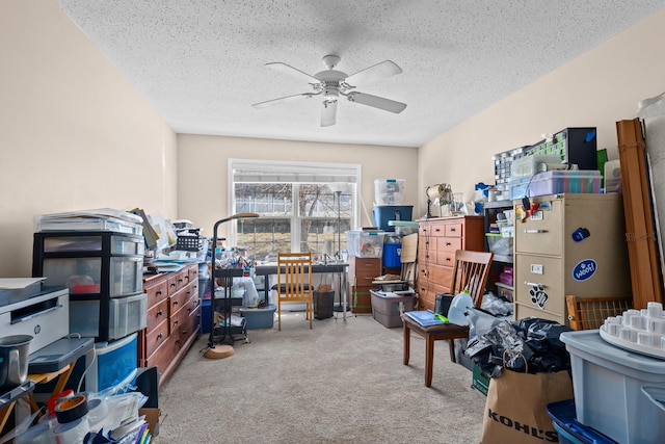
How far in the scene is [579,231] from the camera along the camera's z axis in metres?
1.82

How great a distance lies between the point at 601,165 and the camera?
7.27 ft

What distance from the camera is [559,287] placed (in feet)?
6.05

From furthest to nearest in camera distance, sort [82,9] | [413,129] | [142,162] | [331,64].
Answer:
[413,129], [142,162], [331,64], [82,9]

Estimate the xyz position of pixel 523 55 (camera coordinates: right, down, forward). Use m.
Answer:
(1.41, -1.23, 2.46)

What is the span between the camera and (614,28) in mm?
2133

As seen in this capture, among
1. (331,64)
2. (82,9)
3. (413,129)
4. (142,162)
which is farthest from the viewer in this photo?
(413,129)

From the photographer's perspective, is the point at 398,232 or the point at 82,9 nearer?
the point at 82,9

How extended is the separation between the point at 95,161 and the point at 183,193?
2.14 m

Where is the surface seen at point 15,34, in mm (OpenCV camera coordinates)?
(-1552, -914, 1619)

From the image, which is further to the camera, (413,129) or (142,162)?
(413,129)

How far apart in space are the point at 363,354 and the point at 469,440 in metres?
1.30

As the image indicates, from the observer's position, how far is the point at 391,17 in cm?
201

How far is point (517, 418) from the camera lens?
1.35 meters

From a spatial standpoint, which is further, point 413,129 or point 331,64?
point 413,129

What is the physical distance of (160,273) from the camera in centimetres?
236

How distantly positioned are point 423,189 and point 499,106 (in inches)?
73.6

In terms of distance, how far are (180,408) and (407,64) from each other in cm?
292

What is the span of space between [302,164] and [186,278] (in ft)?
7.89

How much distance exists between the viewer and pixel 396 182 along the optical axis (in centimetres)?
462

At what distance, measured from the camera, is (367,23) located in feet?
6.77

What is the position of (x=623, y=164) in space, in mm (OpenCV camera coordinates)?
(1587, -311, 1804)

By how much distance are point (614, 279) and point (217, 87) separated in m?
3.26
